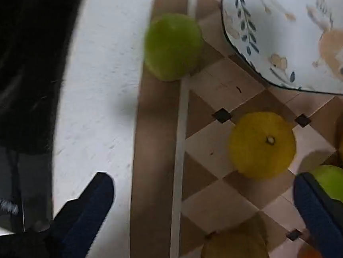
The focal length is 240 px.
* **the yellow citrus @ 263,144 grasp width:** 6 centimeters
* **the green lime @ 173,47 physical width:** 5 centimeters
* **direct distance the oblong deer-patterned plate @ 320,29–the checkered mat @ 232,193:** 20 centimeters
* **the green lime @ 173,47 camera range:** 20 centimeters
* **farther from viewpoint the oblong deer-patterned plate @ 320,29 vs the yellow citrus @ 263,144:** The oblong deer-patterned plate
